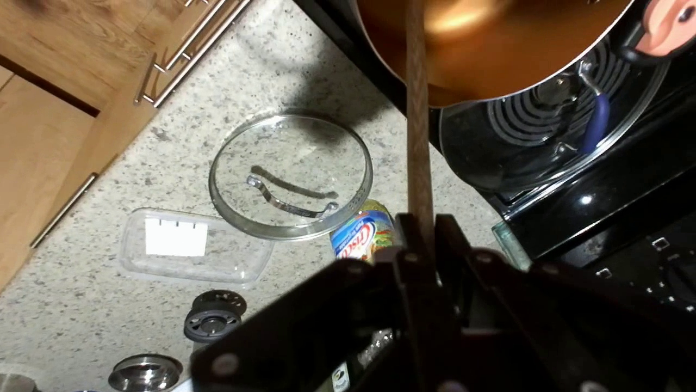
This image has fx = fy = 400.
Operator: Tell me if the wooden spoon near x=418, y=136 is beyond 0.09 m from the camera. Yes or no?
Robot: Yes.
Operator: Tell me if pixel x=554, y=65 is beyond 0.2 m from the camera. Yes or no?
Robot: Yes.
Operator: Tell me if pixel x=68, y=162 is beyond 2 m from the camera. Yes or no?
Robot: No.
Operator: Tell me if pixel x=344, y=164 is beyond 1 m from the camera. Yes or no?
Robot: No.
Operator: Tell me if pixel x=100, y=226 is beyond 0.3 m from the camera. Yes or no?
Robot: Yes.
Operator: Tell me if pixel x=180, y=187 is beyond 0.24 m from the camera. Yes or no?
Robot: Yes.
